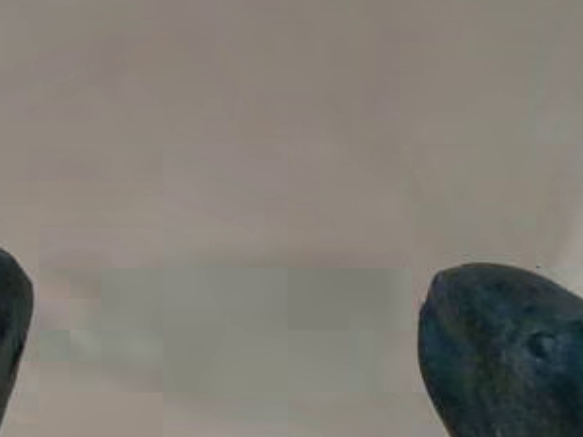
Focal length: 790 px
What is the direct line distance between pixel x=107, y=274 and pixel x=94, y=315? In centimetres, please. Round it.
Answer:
Approximately 3 cm.
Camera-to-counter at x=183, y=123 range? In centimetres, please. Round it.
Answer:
It's roughly 38 cm from the lens.
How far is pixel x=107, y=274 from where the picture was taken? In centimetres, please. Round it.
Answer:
About 42 cm.
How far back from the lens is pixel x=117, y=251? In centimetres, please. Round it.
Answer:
41 cm.
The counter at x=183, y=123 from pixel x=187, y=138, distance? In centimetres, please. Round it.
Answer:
~1 cm
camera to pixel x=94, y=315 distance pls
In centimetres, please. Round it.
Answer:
Maybe 43 cm.
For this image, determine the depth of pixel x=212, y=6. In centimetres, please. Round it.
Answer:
It's about 34 cm away.
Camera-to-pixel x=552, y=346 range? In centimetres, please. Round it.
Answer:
The depth is 8 cm.
